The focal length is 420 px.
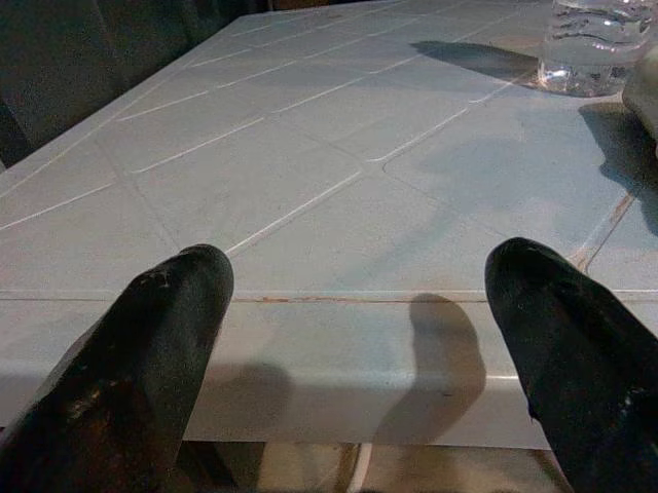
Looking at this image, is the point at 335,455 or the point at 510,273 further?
the point at 335,455

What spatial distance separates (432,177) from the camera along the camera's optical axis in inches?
8.36

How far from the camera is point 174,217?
0.206m

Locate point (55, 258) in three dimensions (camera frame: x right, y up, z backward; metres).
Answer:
(-0.124, -0.004, -0.189)

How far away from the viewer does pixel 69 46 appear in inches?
13.73

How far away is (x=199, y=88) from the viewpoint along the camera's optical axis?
390mm

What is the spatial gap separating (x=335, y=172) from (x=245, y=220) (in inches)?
2.34

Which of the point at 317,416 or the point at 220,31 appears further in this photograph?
the point at 220,31

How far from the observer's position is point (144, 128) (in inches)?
12.45

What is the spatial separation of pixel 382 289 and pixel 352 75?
0.277 metres

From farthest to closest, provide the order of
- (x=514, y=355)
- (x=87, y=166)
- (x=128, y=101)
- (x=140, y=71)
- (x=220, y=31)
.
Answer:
(x=220, y=31)
(x=140, y=71)
(x=128, y=101)
(x=87, y=166)
(x=514, y=355)

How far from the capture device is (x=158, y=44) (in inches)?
19.35

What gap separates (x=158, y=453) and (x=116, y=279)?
0.398ft

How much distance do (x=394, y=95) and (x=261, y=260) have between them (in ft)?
0.669

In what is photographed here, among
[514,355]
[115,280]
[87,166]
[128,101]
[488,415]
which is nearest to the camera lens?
[514,355]

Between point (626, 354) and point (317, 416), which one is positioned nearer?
point (626, 354)

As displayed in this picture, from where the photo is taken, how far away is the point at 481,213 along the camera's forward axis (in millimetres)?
183

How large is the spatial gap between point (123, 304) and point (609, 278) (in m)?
0.153

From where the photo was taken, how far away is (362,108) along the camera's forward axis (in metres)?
0.301

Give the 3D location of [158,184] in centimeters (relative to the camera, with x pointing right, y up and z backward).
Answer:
(-9.7, 3.7, -23.7)

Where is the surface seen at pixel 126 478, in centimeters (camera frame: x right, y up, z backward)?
(-2.9, -3.3, -6.1)

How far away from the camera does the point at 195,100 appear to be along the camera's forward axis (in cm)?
36.1

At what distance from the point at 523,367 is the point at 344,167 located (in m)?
0.163
